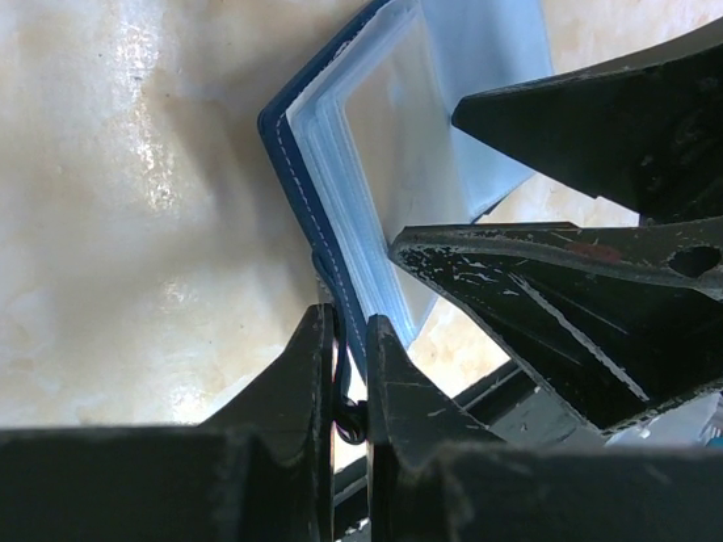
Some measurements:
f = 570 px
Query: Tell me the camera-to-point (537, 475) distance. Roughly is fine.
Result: 0.03 m.
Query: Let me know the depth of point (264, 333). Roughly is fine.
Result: 0.18 m.
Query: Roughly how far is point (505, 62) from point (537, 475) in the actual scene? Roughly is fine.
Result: 0.21 m.
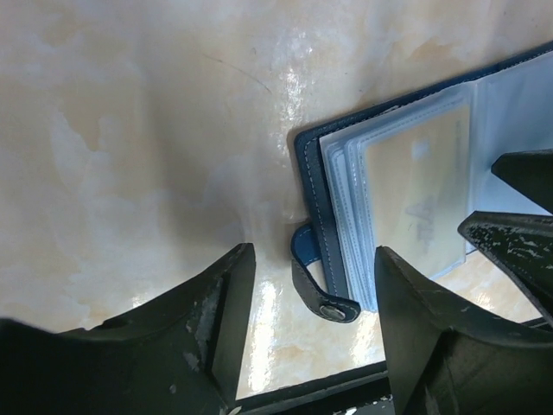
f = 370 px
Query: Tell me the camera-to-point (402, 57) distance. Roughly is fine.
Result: 0.14 m.
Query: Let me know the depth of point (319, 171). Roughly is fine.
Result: 0.15 m.
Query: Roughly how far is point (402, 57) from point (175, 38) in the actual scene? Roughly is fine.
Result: 0.08 m.
